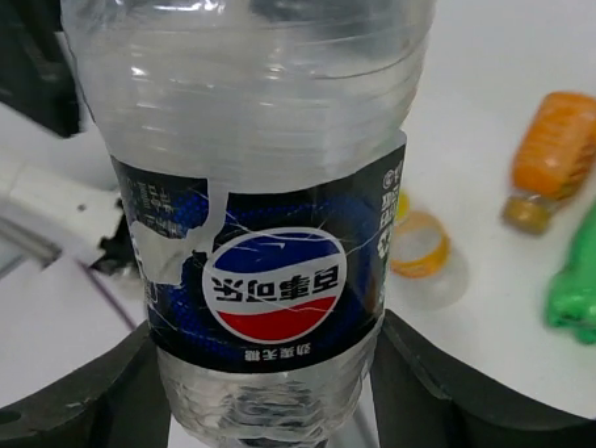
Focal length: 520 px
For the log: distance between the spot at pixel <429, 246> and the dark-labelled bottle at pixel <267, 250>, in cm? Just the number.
34.5

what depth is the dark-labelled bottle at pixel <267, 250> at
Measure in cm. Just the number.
8.8

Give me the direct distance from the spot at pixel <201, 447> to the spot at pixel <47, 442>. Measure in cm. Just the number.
49.6

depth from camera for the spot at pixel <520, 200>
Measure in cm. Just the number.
45.2

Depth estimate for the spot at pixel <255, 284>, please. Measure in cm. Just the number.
9.1

